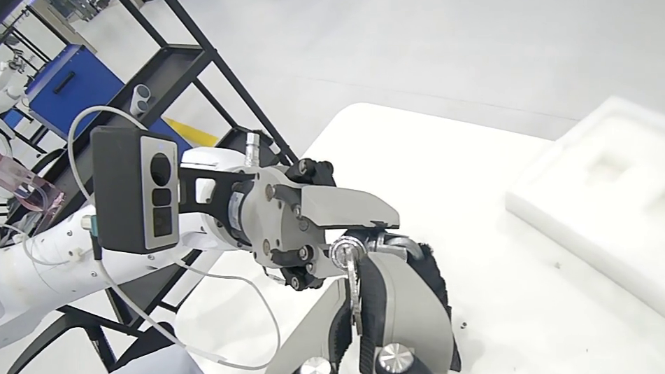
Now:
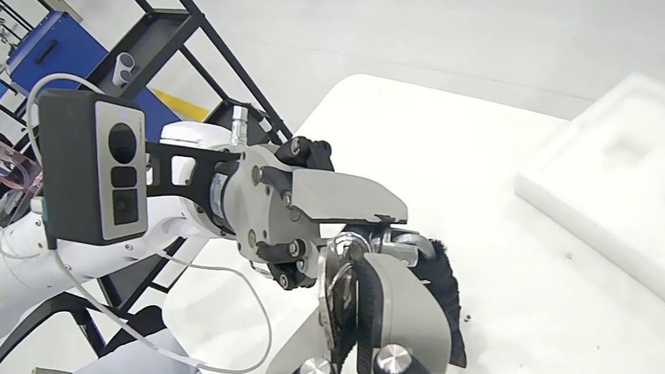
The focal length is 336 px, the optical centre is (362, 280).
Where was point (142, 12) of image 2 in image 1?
[157, 47]
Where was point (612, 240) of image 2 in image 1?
[596, 249]
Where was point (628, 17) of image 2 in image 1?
[618, 42]
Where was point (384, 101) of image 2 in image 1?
[384, 126]
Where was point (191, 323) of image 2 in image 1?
[203, 331]
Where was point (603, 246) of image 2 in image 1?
[589, 255]
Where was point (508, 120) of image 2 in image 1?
[498, 142]
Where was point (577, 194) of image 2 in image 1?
[563, 207]
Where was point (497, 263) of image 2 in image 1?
[491, 273]
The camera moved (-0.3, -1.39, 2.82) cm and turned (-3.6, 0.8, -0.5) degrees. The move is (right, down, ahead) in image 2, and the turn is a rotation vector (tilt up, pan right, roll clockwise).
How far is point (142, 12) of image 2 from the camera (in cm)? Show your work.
In image 1: (157, 47)
Lens distortion: too large to triangulate
Estimated depth ~ 324.5 cm
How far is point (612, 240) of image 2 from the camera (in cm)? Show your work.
In image 1: (596, 249)
Lens distortion: too large to triangulate
Estimated depth ~ 33.9 cm
